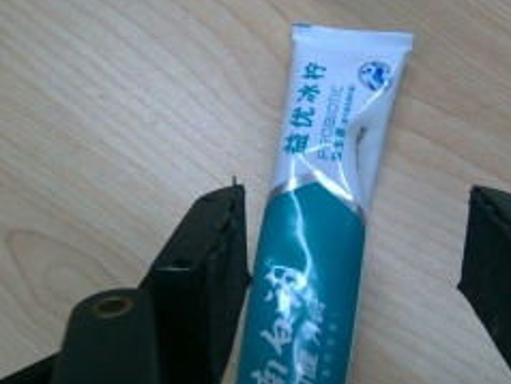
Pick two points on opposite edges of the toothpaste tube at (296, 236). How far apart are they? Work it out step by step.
Actual span ≈ 3.2 cm
Edges: (262, 231), (361, 247)
Span in pixels = √((361 - 262)² + (247 - 231)²) = 100 px
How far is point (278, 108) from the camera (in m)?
0.178
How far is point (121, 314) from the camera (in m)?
0.064
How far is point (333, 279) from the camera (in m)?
0.142
